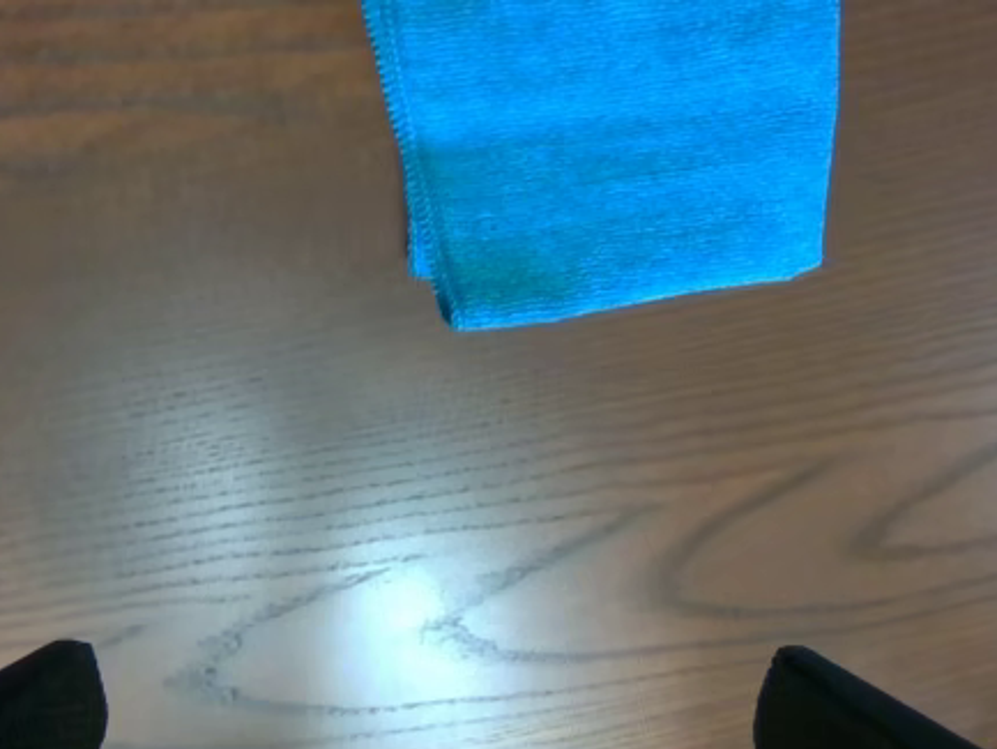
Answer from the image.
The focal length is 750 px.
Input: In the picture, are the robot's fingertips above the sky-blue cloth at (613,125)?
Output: no
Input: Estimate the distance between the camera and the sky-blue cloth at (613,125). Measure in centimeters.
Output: 25.1
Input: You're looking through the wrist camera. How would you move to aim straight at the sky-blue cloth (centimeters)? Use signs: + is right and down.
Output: 6.4, -5.0
